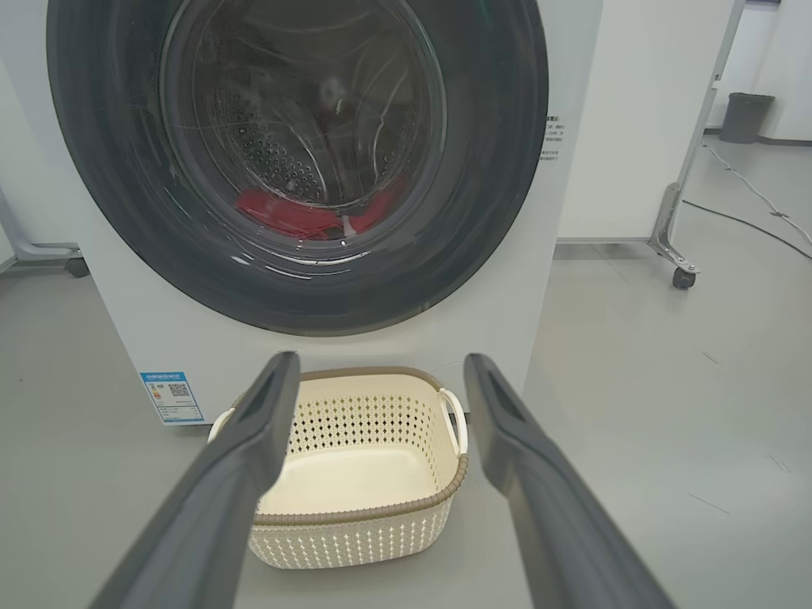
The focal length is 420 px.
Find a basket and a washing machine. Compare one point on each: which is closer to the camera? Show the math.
Basket: at (360, 512), depth: about 40.1 cm
Washing machine: at (308, 149), depth: about 52.9 cm
Comparison: 40.1 < 52.9
Closer: basket
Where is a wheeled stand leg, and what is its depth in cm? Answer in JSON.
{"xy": [688, 271], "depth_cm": 103.7}
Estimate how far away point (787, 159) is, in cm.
230.8
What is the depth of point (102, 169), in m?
0.424
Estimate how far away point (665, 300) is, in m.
1.021
